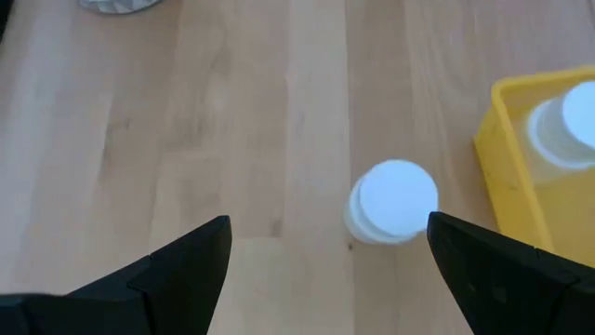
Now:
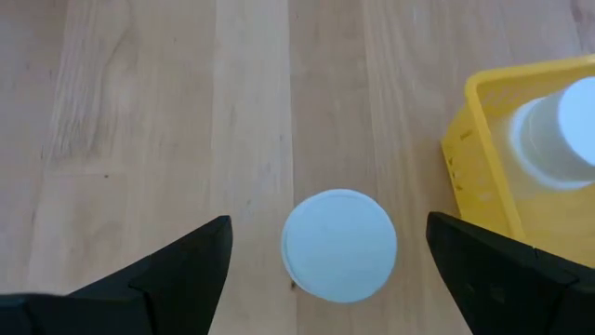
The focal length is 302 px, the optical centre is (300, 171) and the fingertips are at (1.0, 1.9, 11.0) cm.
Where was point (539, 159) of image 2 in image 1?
[551, 147]
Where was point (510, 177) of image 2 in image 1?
[529, 164]
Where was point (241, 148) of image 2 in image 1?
[308, 145]
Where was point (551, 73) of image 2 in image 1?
[558, 80]
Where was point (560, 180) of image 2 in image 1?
[570, 164]
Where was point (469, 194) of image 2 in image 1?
[497, 179]
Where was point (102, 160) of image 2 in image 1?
[203, 149]
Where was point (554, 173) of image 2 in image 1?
[564, 158]
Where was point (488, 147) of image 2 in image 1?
[511, 141]
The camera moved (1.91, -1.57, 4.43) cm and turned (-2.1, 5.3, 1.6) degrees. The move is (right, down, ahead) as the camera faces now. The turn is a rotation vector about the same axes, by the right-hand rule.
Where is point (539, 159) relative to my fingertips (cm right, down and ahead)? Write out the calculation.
Same point in image 1: (551, 147)
Lens distortion: small
With the camera's turn undone = (551, 147) rotated by (2.1, -5.3, -1.6) degrees = (507, 132)
Parallax in x = 507 - 539 = -32 px
Pixels from centre = 507 - 300 = 207 px
Depth = (focal length * move right - pixels from centre * move ahead) / parallax = (302 * 1.91 - 207 * 4.43) / (-32) = (576.82 - 917.01) / (-32) = -340.19 / (-32) = 10.6 cm
Right of the camera = (x - centre x) * depth / focal length = (539 - 300) * 10.6 / 302 = 8.4 cm
Down from the camera = (y - centre y) * depth / focal length = (159 - 171) * 10.6 / 302 = -0.4 cm
From the fingertips = (right, down, depth) - fingertips = (8.4, -0.4, 10.6) - (1.0, 1.9, 11.0) = (7.4, -2.3, -0.4) cm
Between the fingers? no
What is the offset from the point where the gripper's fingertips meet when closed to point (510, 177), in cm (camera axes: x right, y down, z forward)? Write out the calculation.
Same point in image 1: (529, 164)
Lens distortion: small
With the camera's turn undone = (529, 164) rotated by (2.1, -5.3, -1.6) degrees = (488, 148)
Parallax in y = 148 - 177 = -29 px
Pixels from centre = 148 - 171 = -23 px
Depth = (focal length * move down - pixels from centre * move ahead) / parallax = (302 * (-1.57) - (-23) * 4.43) / (-29) = (-474.14 - (-101.89)) / (-29) = -372.25 / (-29) = 12.8 cm
Right of the camera = (x - centre x) * depth / focal length = (510 - 300) * 12.8 / 302 = 8.9 cm
Down from the camera = (y - centre y) * depth / focal length = (177 - 171) * 12.8 / 302 = 0.3 cm
From the fingertips = (right, down, depth) - fingertips = (8.9, 0.3, 12.8) - (1.0, 1.9, 11.0) = (7.9, -1.6, 1.8) cm
Between the fingers? no
